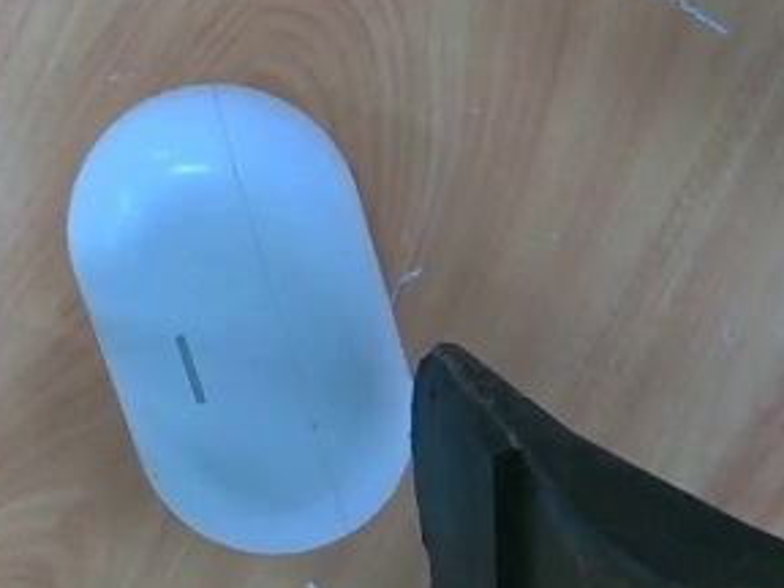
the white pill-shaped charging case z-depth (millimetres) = 150
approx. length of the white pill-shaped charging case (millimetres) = 66
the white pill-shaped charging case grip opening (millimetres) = 38
